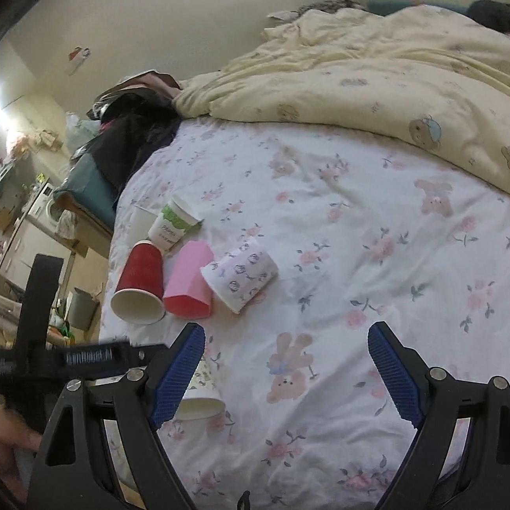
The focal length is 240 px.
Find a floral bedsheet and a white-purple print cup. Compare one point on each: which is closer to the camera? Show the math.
Floral bedsheet: at (370, 227), depth ~ 28.3 cm
White-purple print cup: at (235, 278), depth ~ 25.5 cm
Comparison: 25.5 < 28.3
Answer: white-purple print cup
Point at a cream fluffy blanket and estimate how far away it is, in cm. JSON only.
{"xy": [434, 80], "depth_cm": 27.5}
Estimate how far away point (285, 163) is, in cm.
41.5
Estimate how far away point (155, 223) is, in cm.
38.0
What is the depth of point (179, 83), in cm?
95.6
